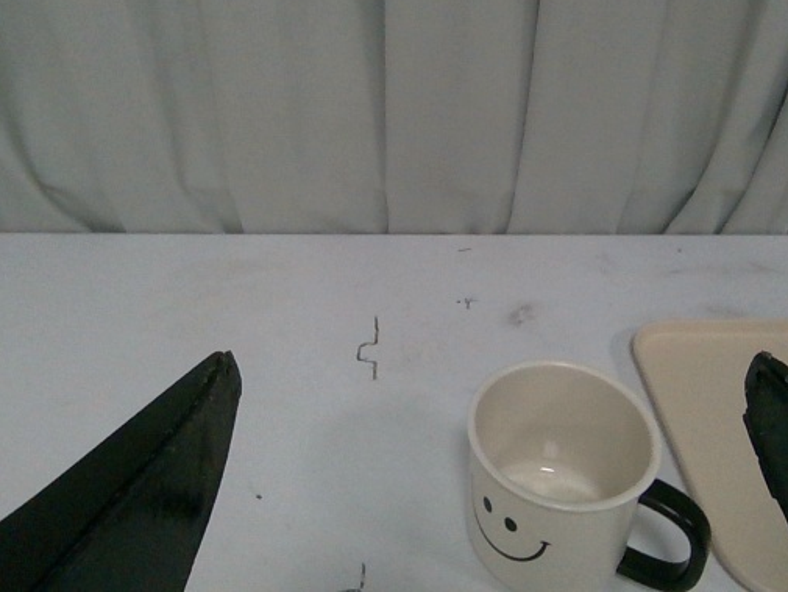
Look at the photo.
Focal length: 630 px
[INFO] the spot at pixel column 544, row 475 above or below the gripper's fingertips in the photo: Below.
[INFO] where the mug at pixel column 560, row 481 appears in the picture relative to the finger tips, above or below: Below.
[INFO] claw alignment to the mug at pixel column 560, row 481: 7.7 cm to the right, 25.9 cm down.
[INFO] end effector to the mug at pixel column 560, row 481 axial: 17.6 cm.
